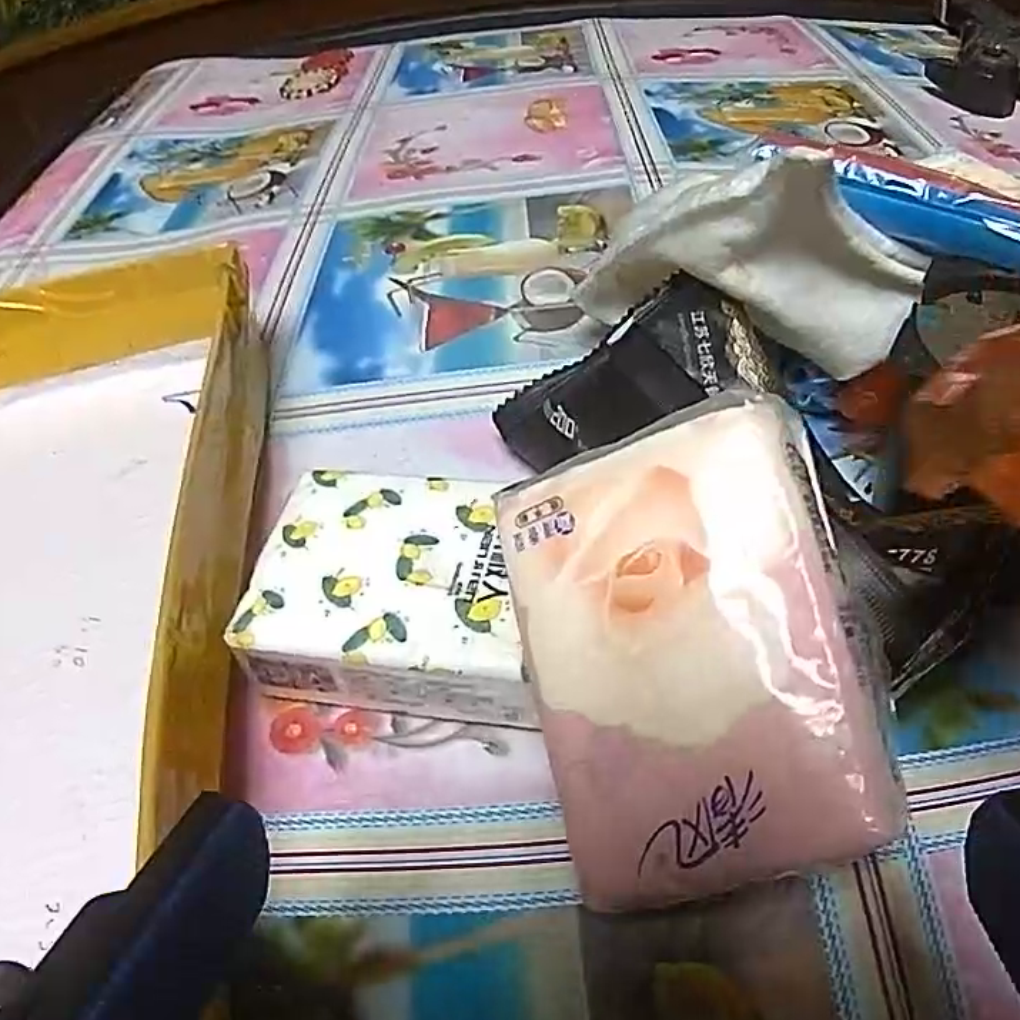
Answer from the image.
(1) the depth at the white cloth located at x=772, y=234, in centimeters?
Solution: 19.1
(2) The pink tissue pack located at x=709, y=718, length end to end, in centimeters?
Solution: 7.5
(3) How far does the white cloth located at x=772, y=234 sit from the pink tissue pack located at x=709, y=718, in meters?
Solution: 0.116
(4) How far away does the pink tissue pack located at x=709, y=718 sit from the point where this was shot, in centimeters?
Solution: 13.3
